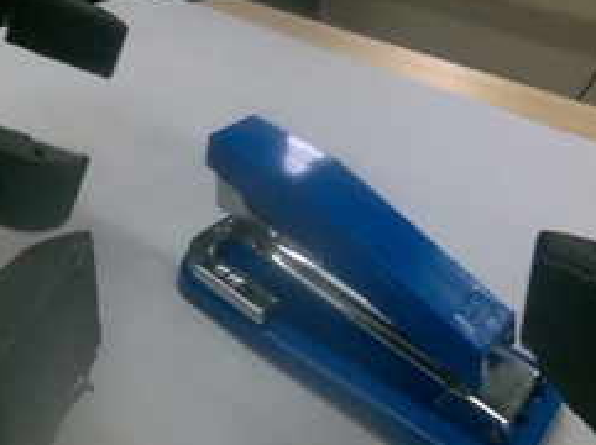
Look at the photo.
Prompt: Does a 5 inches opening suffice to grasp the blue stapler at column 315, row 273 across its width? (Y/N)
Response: Y

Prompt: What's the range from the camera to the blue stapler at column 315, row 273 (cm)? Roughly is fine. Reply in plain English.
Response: The blue stapler at column 315, row 273 sits 18 centimetres from the camera.

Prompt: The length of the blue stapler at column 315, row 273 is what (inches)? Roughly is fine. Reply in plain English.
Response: Measured end to end, the blue stapler at column 315, row 273 is approximately 5 inches.

